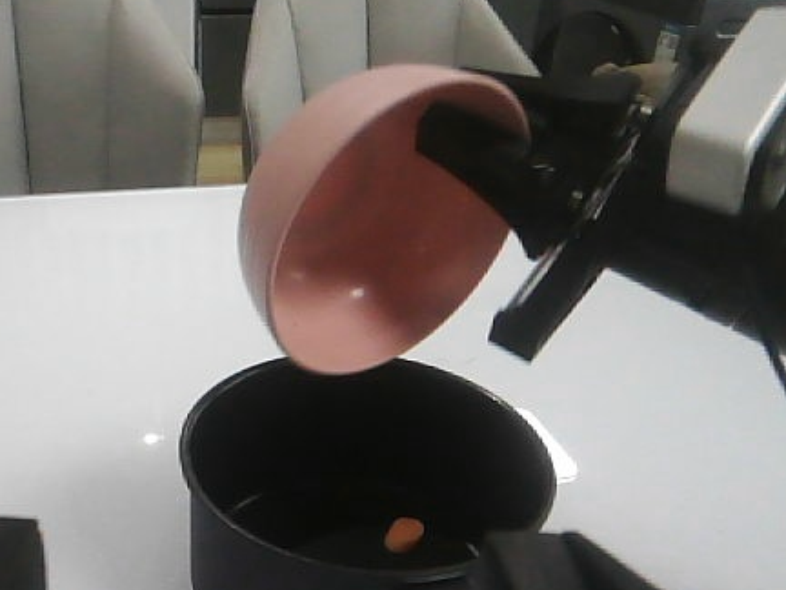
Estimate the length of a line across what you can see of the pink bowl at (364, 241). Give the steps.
True size ~ 12.3 cm
Opposite edges: (345, 373), (404, 67)
Size in pixels = sqrt((404 - 345)**2 + (373 - 67)**2) = 312 px
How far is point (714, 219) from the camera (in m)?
0.29
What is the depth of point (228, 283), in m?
0.75
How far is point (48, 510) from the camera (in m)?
0.50
